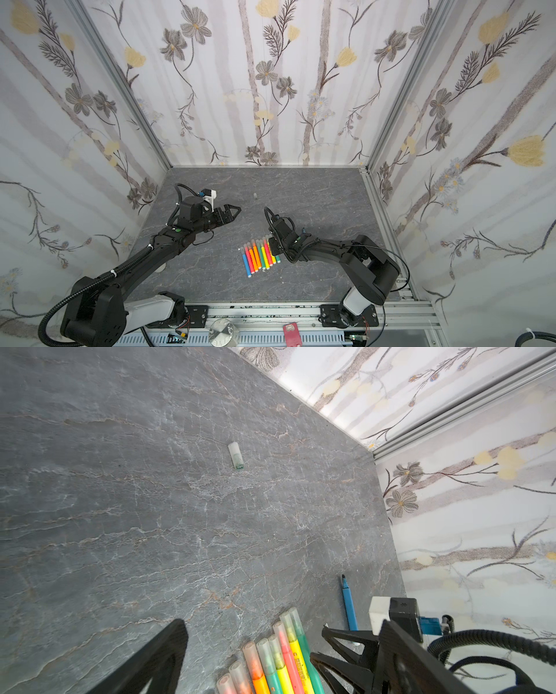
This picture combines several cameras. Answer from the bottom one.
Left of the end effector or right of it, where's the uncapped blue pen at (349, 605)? Right.
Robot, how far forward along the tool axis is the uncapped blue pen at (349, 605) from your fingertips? 21 centimetres.
